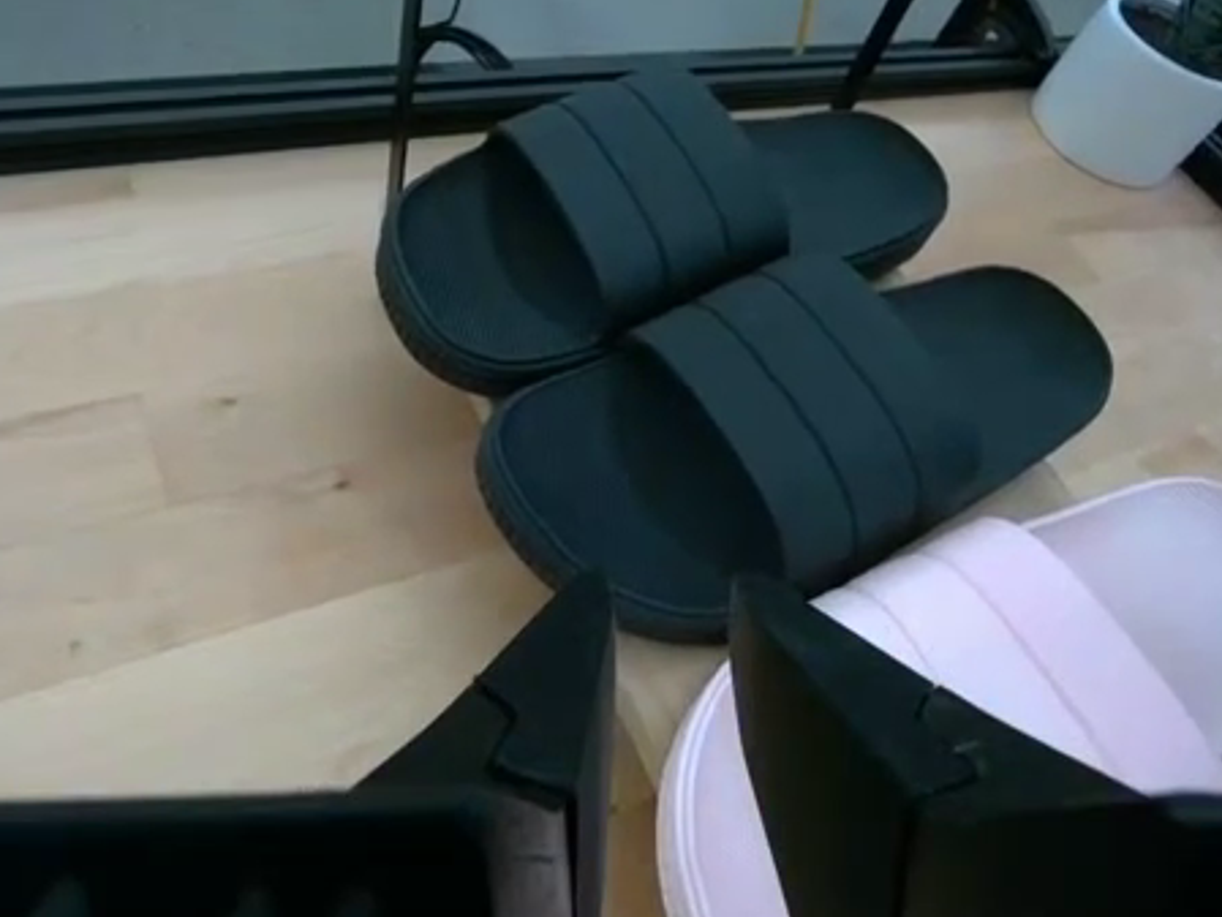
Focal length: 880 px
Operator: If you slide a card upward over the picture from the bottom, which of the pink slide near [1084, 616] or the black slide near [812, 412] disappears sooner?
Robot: the pink slide
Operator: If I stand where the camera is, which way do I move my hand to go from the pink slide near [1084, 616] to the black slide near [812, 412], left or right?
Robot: left
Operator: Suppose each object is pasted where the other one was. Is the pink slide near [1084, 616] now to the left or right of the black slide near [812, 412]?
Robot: left
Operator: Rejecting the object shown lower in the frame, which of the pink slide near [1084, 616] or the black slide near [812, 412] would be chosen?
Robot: the black slide
